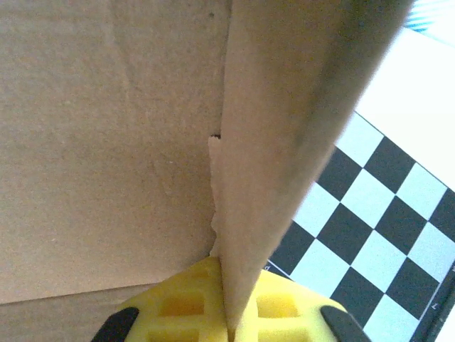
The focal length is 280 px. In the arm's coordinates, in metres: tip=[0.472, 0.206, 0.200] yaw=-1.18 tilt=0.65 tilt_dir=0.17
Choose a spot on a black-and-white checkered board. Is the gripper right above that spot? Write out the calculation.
Black-and-white checkered board: at (377, 214)
Spot straight below the gripper: (199, 243)
Gap right in the image: about 0.160 m
Gap up in the image: about 0.023 m
Image right, in the arm's axes = (cos(yaw), sin(yaw)) = (cos(-1.18), sin(-1.18)) = (0.381, -0.925)
Image up, in the arm's axes = (-sin(yaw), cos(yaw)) = (0.925, 0.381)
Move = gap right * image right + gap up * image up = 0.160 * (0.381, -0.925) + 0.023 * (0.925, 0.381) = (0.082, -0.139) m
New position = tip + move = (0.472, 0.206) + (0.082, -0.139) = (0.554, 0.067) m
Distance to move = sqrt(0.082^2 + (-0.139)^2) = 0.161 m
Lined up (within 0.02 m)? 0.161 >= 0.02, so no
